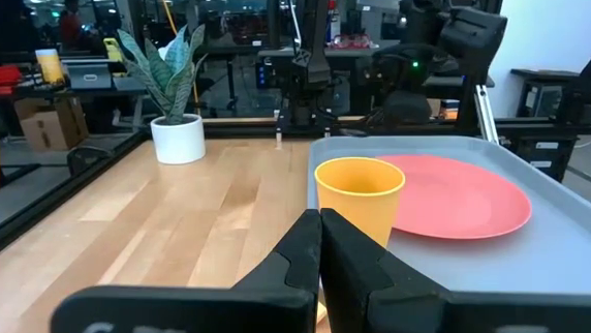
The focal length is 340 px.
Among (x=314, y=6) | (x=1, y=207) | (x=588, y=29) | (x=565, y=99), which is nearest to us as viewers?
(x=314, y=6)

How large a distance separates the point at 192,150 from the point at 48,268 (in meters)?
0.31

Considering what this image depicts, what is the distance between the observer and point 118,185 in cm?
52.5

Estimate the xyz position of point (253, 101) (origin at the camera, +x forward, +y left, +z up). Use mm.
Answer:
(3366, 425, 652)

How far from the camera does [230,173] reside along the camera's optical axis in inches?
22.39

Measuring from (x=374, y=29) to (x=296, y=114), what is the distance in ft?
2.27

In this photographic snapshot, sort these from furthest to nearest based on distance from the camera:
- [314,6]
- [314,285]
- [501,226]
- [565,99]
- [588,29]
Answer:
[588,29] → [565,99] → [314,6] → [501,226] → [314,285]

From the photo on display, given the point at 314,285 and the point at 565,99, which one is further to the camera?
the point at 565,99

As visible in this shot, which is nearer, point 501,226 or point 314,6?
point 501,226

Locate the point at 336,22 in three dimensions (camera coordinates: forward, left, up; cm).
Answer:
(128.5, -15.6, 55.5)

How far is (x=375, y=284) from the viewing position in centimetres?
6.1

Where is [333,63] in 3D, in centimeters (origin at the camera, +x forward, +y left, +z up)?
(108.4, -12.1, 33.3)

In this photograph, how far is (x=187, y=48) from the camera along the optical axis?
22.46 inches

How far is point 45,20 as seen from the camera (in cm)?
297.9

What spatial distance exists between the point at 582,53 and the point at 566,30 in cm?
24.7

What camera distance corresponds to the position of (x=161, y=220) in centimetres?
42.6

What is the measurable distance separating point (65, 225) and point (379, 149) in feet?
1.73

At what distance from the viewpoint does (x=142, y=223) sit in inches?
16.55

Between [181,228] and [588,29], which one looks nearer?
[181,228]

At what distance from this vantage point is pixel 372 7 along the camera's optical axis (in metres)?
1.03

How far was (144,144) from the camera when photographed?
27.61 inches

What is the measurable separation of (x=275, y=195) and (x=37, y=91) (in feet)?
6.11

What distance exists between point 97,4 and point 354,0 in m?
3.11
